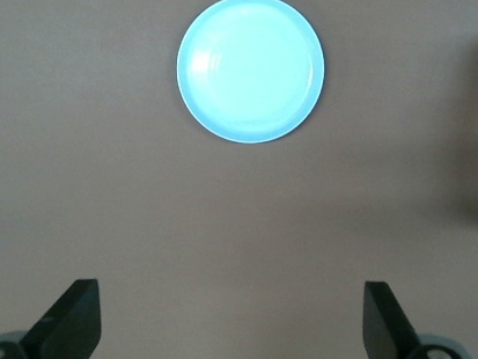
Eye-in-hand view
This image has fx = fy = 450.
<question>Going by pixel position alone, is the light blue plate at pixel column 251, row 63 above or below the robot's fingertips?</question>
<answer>above</answer>
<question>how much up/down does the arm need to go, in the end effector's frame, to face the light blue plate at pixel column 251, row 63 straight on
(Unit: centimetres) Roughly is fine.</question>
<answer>up by 12 centimetres</answer>
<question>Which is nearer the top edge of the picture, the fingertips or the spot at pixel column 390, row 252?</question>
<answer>the spot at pixel column 390, row 252</answer>
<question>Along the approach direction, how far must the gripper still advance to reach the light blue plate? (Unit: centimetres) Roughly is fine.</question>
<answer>43 centimetres</answer>
